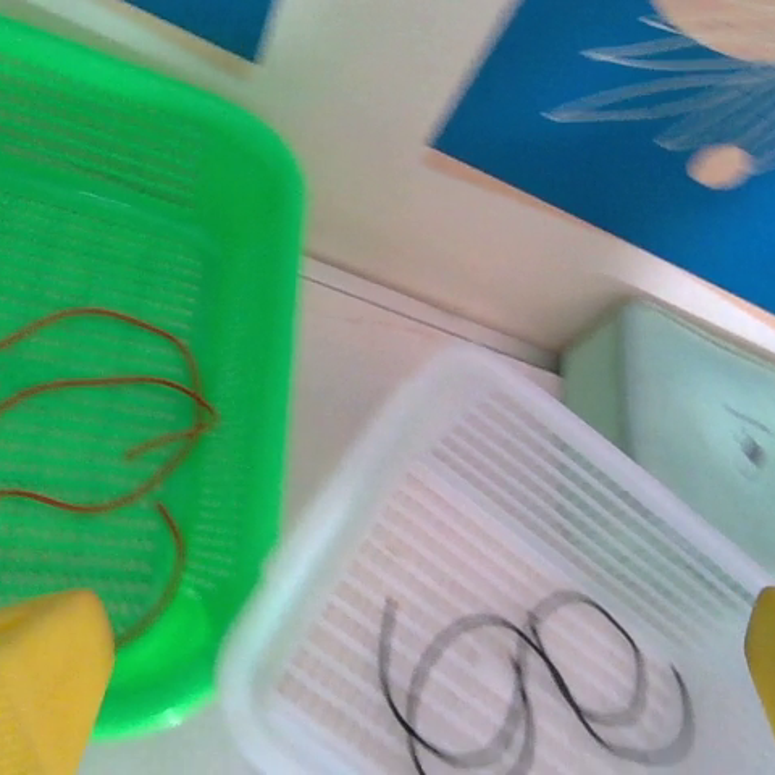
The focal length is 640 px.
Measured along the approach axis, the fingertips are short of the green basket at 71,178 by 38.0 centimeters.
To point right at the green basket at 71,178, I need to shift 24.0 centimeters left and 1.4 centimeters up.
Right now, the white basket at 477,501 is 37.5 centimeters from the gripper tips.
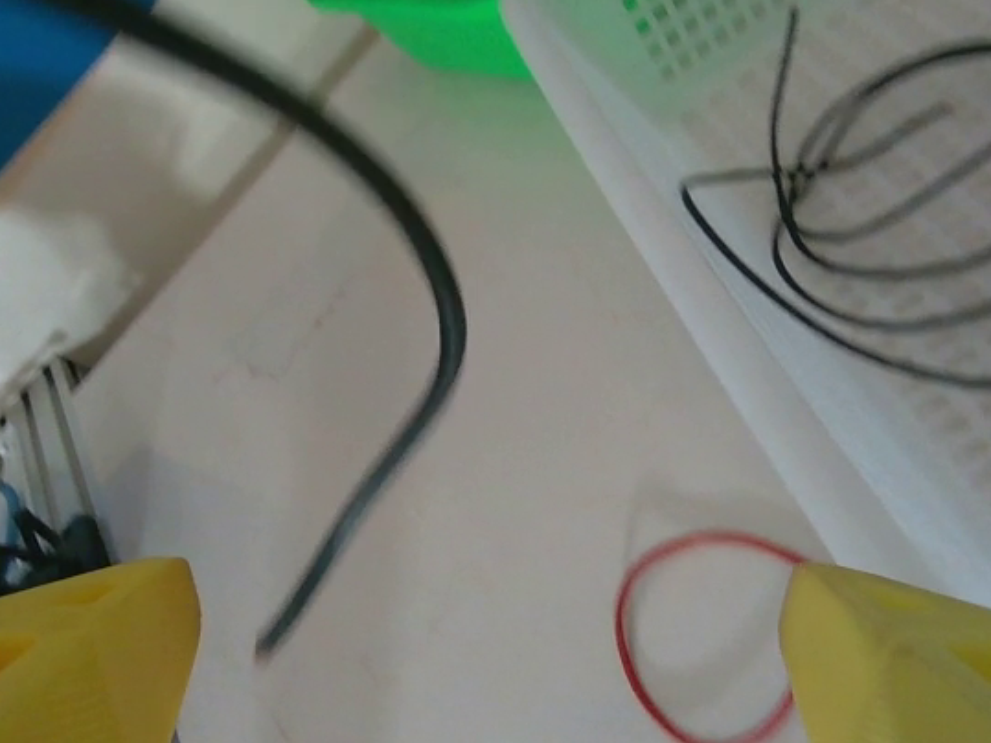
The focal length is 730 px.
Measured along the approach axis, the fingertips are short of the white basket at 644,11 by 31.3 centimeters.
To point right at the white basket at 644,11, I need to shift 7.5 centimeters right and 5.7 centimeters up.
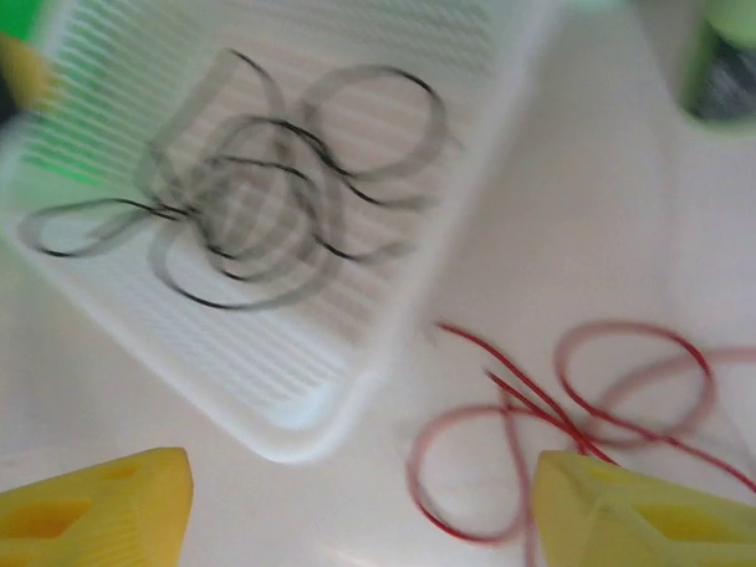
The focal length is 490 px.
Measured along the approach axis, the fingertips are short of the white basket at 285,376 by 16.5 centimeters.
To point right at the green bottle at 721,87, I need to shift 15.4 centimeters right and 6.0 centimeters up.
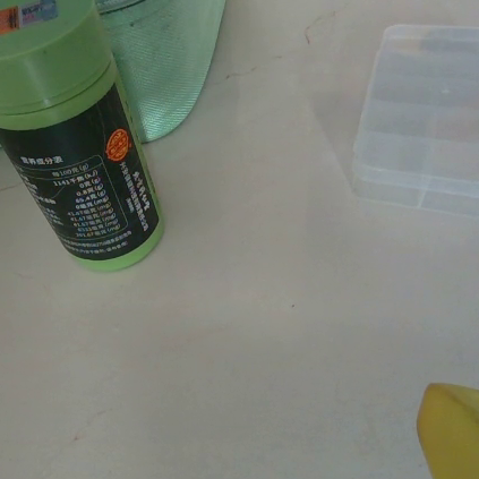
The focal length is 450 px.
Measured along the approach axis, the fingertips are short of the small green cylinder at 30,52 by 6.5 centimeters.
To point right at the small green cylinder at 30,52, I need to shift 4.8 centimeters left and 6.5 centimeters up.
